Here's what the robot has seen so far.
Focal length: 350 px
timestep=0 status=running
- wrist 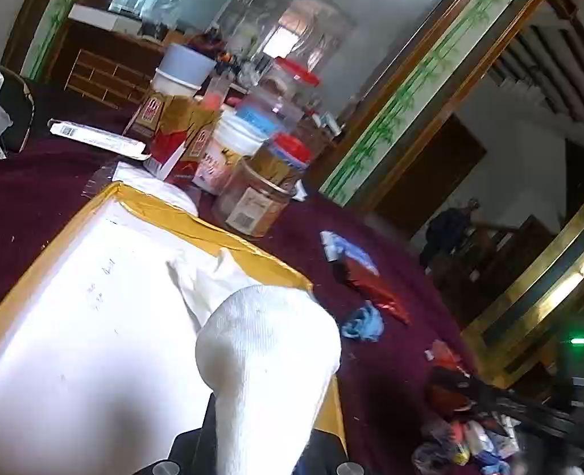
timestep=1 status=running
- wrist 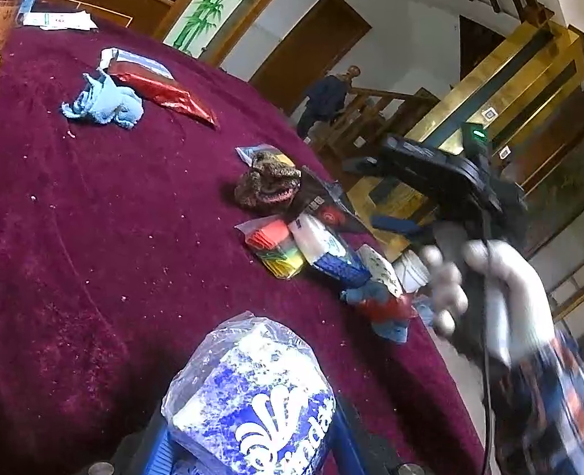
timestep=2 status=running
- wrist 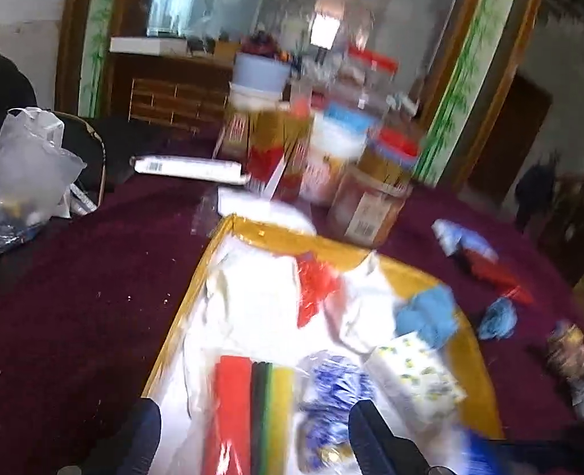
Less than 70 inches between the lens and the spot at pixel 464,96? Yes
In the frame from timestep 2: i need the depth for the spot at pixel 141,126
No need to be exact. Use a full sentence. Along the camera's viewing axis, the spot at pixel 141,126 is 47 inches out.
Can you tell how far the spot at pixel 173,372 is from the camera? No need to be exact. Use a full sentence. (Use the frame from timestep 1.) The spot at pixel 173,372 sits 6 inches from the camera.
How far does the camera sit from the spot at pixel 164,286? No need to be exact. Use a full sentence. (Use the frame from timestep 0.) From where the picture was taken, the spot at pixel 164,286 is about 11 inches away.
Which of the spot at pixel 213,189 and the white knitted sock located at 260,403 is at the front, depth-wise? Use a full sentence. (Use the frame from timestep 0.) Weighing the spot at pixel 213,189 against the white knitted sock located at 260,403 for camera distance, the nearer is the white knitted sock located at 260,403.
